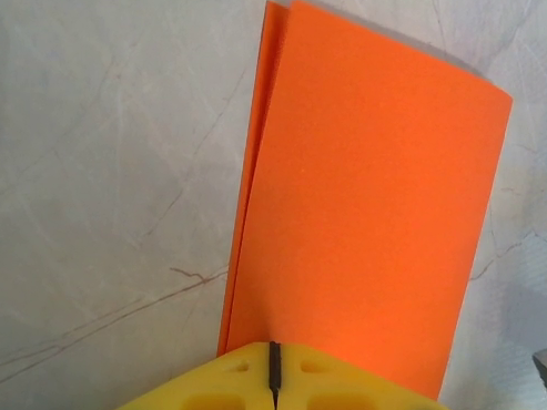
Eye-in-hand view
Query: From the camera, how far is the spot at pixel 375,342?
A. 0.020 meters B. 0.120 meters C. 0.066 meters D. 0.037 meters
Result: B
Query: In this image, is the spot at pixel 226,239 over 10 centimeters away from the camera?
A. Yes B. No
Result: B
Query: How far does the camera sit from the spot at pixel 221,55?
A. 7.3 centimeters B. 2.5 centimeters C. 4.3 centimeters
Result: A
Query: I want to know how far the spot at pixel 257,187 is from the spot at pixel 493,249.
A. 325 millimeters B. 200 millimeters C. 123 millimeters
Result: C
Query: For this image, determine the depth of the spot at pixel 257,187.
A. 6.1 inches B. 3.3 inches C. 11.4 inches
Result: B
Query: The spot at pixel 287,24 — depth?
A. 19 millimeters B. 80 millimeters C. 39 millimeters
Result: B
